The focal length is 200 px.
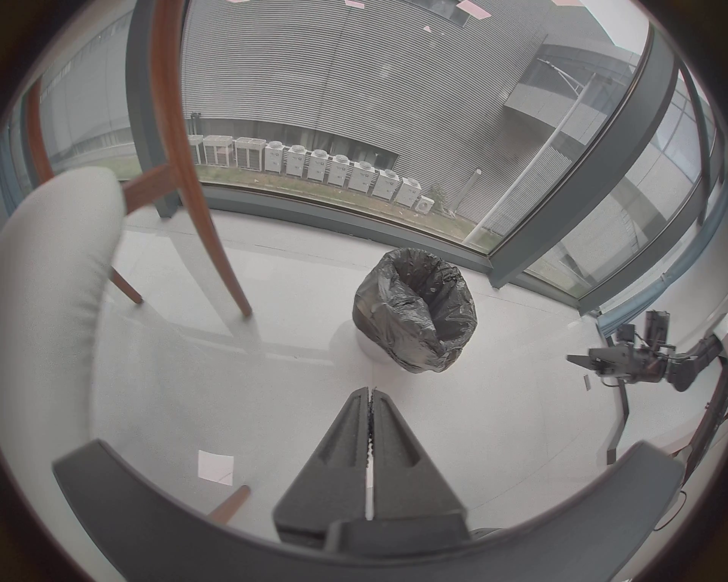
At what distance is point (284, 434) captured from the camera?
0.353 m

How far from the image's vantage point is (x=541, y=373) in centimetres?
70.3

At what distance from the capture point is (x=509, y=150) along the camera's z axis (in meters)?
0.489

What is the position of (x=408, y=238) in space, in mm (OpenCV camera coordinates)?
(178, -221, 788)

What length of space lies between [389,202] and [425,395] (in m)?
0.687

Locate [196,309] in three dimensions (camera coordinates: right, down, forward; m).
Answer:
(-0.442, 0.047, 0.415)

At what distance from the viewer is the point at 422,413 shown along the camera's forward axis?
0.477 m

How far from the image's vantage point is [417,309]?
33.0 centimetres

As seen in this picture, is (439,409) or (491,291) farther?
(491,291)

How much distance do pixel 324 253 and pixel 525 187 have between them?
0.828 m

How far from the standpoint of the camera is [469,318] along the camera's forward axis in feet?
1.232

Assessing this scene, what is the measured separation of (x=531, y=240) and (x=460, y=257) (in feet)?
1.083

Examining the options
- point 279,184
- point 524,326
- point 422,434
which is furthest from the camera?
point 524,326

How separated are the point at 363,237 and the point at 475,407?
2.394 ft

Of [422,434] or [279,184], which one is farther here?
[279,184]

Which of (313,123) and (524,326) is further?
(524,326)

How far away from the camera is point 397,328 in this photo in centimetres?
32.2

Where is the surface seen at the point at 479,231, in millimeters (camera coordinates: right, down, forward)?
(529, -281, 819)

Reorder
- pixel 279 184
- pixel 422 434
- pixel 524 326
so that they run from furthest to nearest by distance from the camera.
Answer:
pixel 524 326, pixel 279 184, pixel 422 434

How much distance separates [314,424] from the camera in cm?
38.4

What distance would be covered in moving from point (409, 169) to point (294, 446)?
0.863 meters

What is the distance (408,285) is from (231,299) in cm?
45.9

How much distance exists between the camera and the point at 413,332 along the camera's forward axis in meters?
0.311
